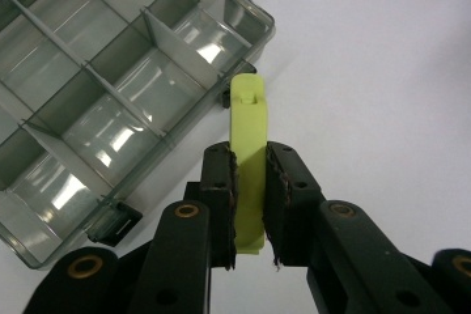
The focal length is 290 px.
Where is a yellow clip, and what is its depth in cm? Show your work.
Pixel: (249, 106)
Edge pixels: (248, 73), (248, 253)
Size in the image = 253 - 73 = 180 px
True size ~ 5.8 cm
Depth = focal length * true size / size in the image = 290 * 5.8 / 180 = 9.3 cm
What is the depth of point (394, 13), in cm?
22.3
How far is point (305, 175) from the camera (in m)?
0.078
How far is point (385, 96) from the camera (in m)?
0.213
